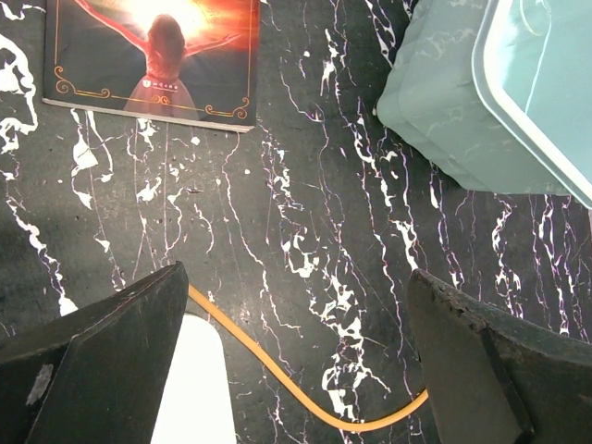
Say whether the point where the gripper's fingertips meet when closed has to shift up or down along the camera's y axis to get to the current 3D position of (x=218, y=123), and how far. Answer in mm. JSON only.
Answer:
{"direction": "up", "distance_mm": 95}

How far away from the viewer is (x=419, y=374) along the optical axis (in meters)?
0.439

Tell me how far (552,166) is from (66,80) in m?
0.364

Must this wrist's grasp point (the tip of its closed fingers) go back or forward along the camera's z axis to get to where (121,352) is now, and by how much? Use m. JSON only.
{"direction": "back", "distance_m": 0.052}

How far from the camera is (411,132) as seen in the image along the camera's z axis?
1.285 ft

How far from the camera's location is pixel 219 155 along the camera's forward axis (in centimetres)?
32.5

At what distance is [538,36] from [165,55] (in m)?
0.464

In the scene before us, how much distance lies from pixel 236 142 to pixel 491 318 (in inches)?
10.68

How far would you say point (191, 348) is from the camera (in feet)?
0.989

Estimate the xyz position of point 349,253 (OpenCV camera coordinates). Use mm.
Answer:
(52, 31, 390)

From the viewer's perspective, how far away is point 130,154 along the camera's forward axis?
29.1 centimetres

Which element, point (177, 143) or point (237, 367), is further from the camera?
point (237, 367)

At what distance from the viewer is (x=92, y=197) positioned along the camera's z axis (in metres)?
0.278

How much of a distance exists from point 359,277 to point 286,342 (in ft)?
0.322

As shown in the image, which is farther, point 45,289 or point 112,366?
point 45,289

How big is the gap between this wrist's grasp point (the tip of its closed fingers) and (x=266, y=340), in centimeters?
21.5

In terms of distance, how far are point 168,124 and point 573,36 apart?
47.2cm

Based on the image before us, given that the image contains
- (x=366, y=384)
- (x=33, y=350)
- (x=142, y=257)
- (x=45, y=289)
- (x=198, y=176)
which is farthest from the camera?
(x=366, y=384)

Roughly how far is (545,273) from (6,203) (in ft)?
2.076

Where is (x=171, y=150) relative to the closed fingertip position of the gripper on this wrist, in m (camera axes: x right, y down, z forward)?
(-0.094, -0.074, 0.156)

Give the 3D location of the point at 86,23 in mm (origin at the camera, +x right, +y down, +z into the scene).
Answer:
(-141, -133, 269)

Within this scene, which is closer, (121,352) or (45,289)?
(121,352)

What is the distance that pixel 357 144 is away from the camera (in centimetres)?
39.5

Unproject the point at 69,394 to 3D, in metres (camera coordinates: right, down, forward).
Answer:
(-0.043, 0.033, 0.075)

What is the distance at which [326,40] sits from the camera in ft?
1.238

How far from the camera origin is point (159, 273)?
13.6cm

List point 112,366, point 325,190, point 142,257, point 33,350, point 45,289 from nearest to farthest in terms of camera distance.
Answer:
1. point 33,350
2. point 112,366
3. point 45,289
4. point 142,257
5. point 325,190
